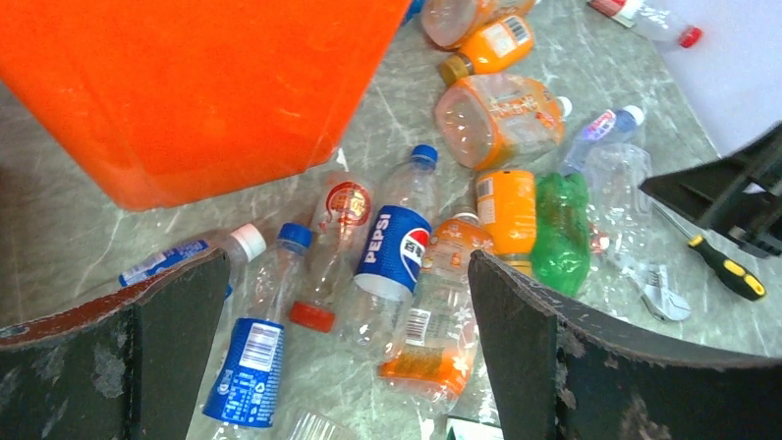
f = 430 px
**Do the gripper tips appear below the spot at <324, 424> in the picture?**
No.

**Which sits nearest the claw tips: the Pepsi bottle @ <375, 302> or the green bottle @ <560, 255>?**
That would be the Pepsi bottle.

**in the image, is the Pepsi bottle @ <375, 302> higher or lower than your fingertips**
The Pepsi bottle @ <375, 302> is lower in the image.

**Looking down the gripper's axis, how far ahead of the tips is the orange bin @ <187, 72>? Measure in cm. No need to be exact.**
It's 14 centimetres.

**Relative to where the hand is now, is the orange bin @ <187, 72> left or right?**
I'd say left.

